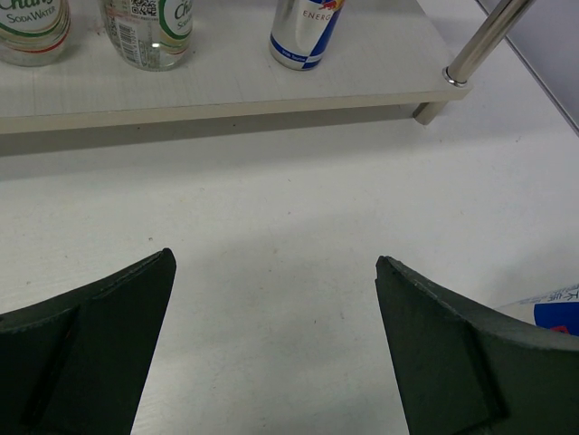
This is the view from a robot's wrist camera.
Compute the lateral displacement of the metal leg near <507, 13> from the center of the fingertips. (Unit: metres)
Right by 0.201 metres
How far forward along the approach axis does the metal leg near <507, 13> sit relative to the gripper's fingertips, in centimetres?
Roughly 26.6 centimetres
